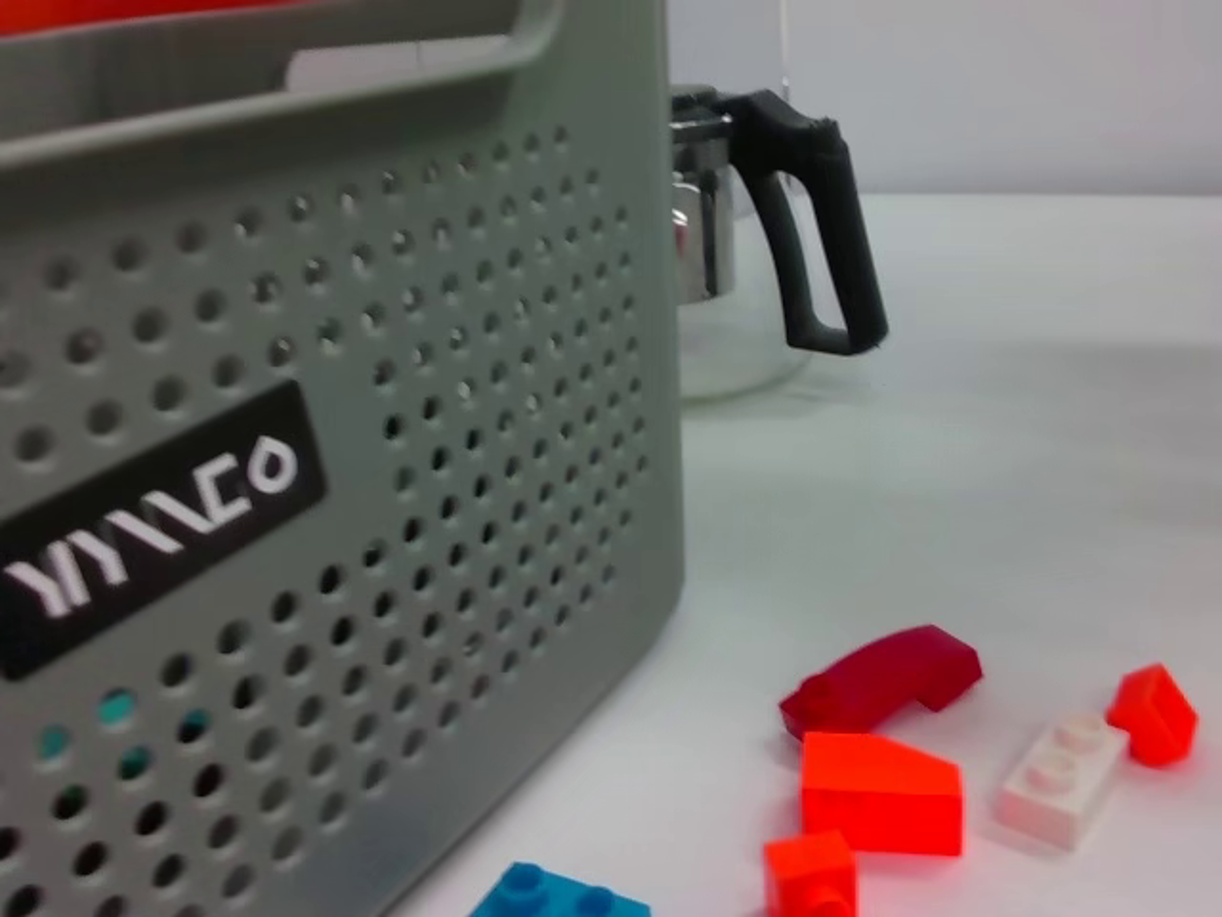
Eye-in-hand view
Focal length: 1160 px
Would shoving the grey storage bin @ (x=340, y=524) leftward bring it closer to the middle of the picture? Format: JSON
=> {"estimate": "no"}
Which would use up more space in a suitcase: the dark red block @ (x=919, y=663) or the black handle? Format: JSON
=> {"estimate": "the black handle"}
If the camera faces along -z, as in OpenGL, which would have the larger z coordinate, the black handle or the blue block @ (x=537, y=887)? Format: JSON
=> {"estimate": "the blue block"}
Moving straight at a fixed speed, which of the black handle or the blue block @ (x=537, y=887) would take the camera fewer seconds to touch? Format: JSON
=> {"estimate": "the blue block"}
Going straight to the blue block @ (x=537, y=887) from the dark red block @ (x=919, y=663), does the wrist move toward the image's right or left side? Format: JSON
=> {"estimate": "left"}
